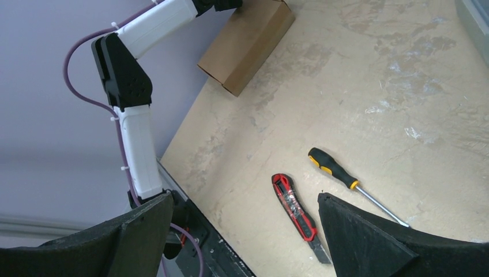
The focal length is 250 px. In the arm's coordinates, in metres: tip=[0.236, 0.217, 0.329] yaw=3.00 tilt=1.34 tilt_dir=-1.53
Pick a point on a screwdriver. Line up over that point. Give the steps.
Screwdriver: pixel (320, 157)
Where the gripper would land: (376, 234)
Offset right in the picture ~ -0.060 m
Offset up in the picture ~ 0.131 m
Picture right, in the arm's axes = (cos(yaw), sin(yaw)) = (cos(3.00), sin(3.00)) = (-0.990, 0.141)
Picture up, in the arm's axes = (-sin(yaw), cos(yaw)) = (-0.141, -0.990)
Move = offset right * picture right + offset up * picture up = -0.060 * (-0.990, 0.141) + 0.131 * (-0.141, -0.990) = (0.041, -0.138) m
Target = tip + move = (0.236, 0.217) + (0.041, -0.138) = (0.277, 0.079) m
Length of the move = sqrt(0.041**2 + (-0.138)**2) = 0.144 m
Lined up before moving (within 0.02 m)? 0.144 >= 0.02, so no
